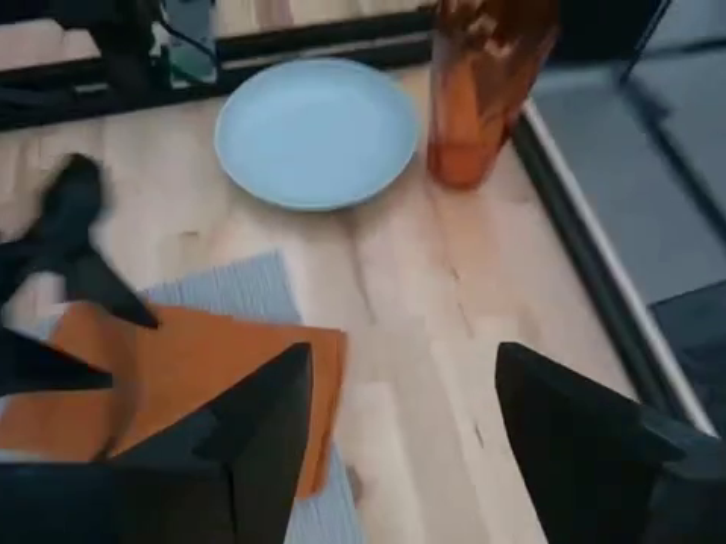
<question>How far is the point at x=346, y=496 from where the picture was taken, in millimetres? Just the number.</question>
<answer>341</answer>
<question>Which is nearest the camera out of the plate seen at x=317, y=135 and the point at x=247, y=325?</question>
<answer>point at x=247, y=325</answer>
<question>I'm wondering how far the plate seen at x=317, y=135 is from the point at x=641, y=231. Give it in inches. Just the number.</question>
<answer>49.1</answer>
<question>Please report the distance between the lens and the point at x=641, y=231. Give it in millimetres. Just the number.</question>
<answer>1418</answer>
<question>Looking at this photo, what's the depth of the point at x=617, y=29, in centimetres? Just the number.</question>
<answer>161.9</answer>
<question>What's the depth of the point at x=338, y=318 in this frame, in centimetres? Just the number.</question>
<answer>40.9</answer>
